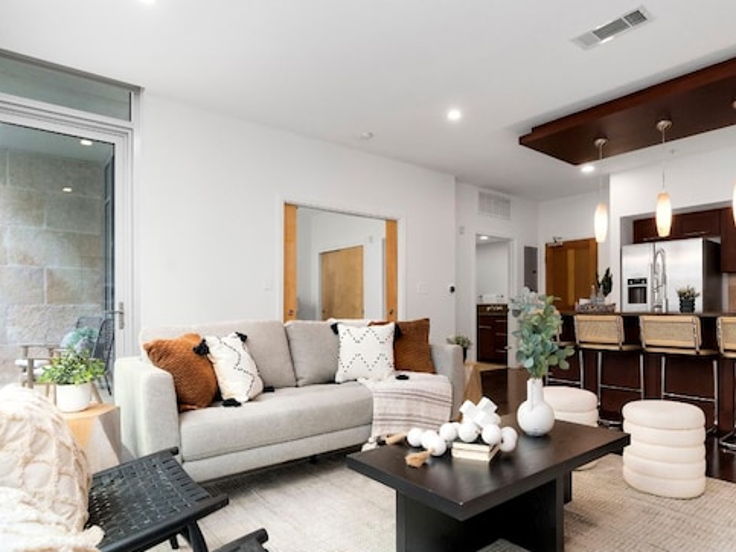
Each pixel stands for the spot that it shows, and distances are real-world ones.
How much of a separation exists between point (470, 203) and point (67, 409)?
570 centimetres

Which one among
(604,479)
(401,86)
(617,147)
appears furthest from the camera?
(617,147)

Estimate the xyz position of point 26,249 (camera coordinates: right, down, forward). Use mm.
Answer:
(-2544, -195, 3766)

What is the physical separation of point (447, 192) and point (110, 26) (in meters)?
4.26

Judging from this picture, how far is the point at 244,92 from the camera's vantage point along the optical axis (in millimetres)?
4105

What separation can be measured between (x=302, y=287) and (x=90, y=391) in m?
3.66

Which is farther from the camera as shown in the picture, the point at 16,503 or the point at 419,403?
the point at 419,403

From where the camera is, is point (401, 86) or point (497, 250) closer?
point (401, 86)

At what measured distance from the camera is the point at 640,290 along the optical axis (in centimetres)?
589

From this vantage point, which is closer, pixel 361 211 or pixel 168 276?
pixel 168 276

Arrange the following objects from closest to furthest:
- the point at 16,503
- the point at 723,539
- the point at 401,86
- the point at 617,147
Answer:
the point at 16,503 → the point at 723,539 → the point at 401,86 → the point at 617,147

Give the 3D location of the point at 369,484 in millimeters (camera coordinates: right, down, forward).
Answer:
(15, 1201, 2703)

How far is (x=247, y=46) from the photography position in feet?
11.1

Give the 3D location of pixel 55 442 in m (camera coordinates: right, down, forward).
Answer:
(-0.90, 0.49, 1.43)

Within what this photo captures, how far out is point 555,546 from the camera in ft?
6.05

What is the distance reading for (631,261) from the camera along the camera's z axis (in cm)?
604

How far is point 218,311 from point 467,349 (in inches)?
126

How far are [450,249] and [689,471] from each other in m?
4.32

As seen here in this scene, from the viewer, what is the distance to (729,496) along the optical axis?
2399 mm

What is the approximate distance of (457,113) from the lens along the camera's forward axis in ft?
14.4

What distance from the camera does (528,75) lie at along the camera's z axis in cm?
362

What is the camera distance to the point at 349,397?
10.0 ft

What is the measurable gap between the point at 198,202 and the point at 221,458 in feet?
8.55
